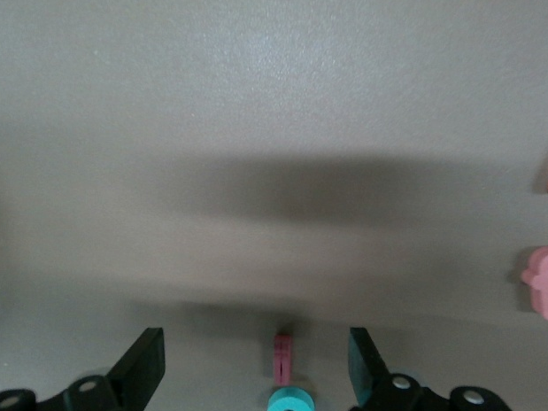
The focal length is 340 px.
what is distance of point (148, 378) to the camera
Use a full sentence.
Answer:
From where the picture was taken, point (148, 378) is about 13.4 cm away.
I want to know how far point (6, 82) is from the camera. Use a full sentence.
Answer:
The distance from the camera to point (6, 82) is 16.4 cm.
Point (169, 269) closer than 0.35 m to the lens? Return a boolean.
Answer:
True
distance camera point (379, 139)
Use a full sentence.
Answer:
Along the camera's viewing axis, point (379, 139) is 15.0 cm out.
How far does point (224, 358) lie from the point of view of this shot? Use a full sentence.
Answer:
In camera coordinates, point (224, 358) has a depth of 18.6 cm.
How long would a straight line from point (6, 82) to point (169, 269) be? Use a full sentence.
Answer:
Taking depth into account, point (6, 82) and point (169, 269) are 11.8 cm apart.
